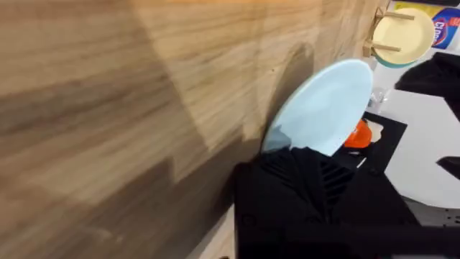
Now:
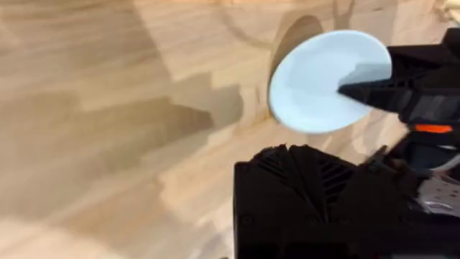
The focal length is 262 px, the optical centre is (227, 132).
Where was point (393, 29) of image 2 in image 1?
hidden
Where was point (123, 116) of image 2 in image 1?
[165, 243]
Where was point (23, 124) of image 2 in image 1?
out of view
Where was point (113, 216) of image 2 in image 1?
out of view
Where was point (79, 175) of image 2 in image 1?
out of view
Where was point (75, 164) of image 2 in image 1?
out of view
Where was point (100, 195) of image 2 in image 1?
out of view
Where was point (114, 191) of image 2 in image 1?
out of view
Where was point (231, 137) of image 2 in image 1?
hidden
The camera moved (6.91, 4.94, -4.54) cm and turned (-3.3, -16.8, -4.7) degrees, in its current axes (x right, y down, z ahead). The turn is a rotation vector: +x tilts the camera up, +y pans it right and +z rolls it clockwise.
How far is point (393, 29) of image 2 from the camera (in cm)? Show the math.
Match in image 1: hidden, so can't triangulate
Depth by eye ≈ 40.7 cm
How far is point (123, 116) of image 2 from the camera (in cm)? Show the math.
Match in image 1: (165, 243)
Lens distortion: small
With the camera's turn undone = (165, 243) rotated by (3.3, 16.8, 4.7) degrees = (236, 221)
Disparity in x = 236 - 123 = 113 px
Pixels from centre = 236 - 227 = 9 px
Depth = (focal length · move right - pixels from centre · move ahead) / disparity = (262 · 6.91 - 9 · (-4.54)) / 113 = (1810.42 - (-40.86)) / 113 = 1851.28 / 113 = 16.4 cm
